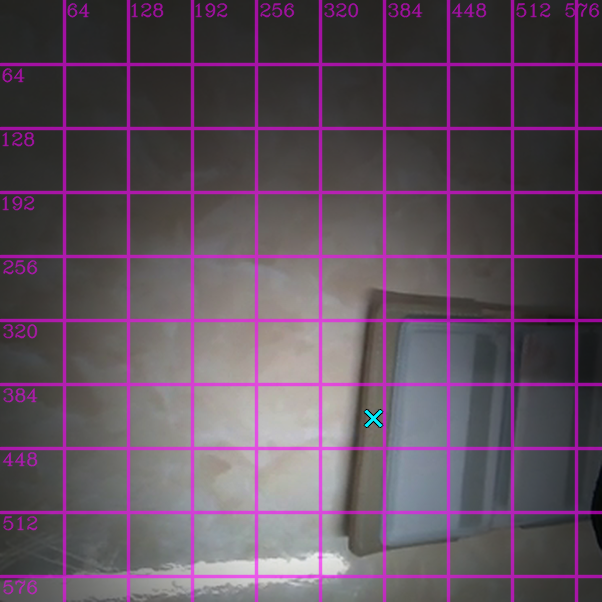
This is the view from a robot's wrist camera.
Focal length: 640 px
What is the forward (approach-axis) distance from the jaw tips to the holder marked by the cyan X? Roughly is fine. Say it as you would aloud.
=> One hundred thirty-three millimetres.
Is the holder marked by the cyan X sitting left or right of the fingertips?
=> Right.
